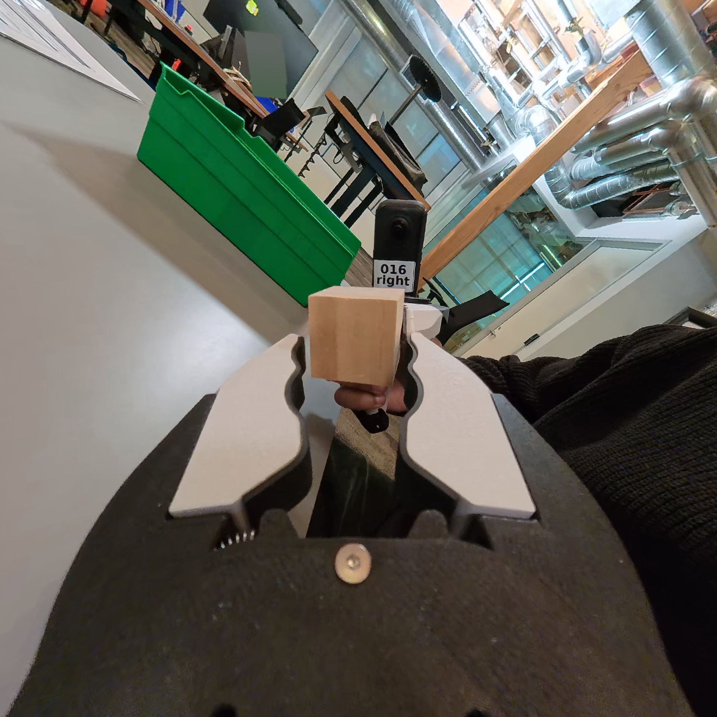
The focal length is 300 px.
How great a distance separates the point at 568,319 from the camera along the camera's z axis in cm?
286.6

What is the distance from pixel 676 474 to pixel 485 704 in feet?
0.862

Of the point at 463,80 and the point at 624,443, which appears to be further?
the point at 463,80

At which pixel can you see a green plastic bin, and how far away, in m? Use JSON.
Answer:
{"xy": [232, 186], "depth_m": 0.362}

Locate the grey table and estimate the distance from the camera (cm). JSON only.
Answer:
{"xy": [97, 310], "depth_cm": 18.7}

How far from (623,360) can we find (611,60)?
340.5 centimetres

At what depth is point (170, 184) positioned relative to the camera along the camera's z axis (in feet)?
1.216

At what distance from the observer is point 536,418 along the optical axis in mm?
371

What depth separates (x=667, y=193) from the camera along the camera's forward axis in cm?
292.9

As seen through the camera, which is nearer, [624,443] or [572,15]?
[624,443]

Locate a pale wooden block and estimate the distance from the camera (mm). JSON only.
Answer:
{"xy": [355, 341], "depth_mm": 124}

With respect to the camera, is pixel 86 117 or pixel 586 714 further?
pixel 86 117

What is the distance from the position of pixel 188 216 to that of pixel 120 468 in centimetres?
32.5

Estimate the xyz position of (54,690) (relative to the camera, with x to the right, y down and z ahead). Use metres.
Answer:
(-0.041, 0.045, 0.041)

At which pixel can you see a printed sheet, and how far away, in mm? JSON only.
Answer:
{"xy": [58, 46], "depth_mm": 412}

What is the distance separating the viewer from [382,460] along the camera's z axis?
0.924 metres

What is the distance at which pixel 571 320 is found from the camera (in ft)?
9.333

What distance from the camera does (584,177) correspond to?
3.090m

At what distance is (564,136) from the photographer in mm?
2392

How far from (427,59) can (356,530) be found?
5.927m

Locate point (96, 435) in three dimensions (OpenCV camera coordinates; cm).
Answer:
(-12.4, 3.6, 14.3)
